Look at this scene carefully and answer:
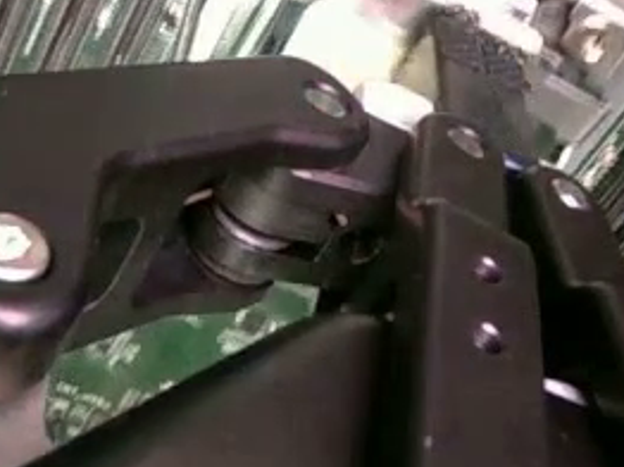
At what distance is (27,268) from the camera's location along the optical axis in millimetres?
71

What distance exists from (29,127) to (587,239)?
6.7 centimetres

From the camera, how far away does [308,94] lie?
0.11 metres

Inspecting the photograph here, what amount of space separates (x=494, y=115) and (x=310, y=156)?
0.04 meters

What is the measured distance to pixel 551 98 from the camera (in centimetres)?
15.8

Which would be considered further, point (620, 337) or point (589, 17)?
point (589, 17)

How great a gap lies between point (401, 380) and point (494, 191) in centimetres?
4.1

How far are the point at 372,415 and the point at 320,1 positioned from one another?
94 mm

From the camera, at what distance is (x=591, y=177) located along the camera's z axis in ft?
0.58

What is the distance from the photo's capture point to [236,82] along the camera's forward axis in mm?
107

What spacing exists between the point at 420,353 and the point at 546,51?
0.319 ft

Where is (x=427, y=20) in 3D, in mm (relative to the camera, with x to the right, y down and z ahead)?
(19, -36, 156)

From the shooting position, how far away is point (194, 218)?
111 mm

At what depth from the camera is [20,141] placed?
82 mm

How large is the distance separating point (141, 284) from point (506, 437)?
1.85 inches

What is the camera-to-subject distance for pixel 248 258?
0.367 ft

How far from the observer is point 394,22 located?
156 millimetres

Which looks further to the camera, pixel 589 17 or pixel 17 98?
pixel 589 17

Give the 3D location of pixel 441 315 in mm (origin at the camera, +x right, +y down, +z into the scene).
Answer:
(11, 7, 82)

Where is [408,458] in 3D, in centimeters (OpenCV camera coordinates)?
(0.7, 1.6, 6.7)
